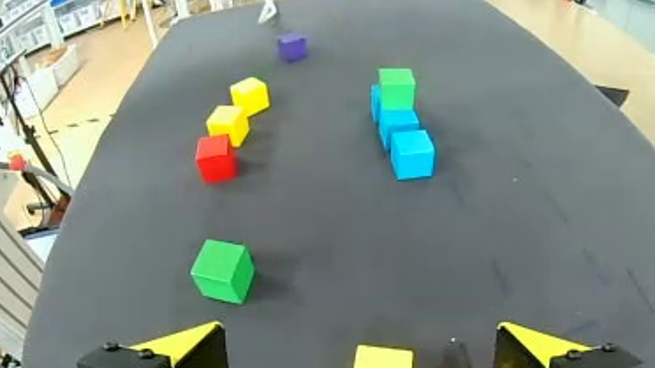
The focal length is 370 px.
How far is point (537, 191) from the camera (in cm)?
31.2
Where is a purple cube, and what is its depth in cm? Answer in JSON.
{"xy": [294, 44], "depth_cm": 47.1}
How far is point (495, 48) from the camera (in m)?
0.527
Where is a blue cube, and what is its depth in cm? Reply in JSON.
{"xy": [411, 148], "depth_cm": 30.3}
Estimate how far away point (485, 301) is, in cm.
23.8
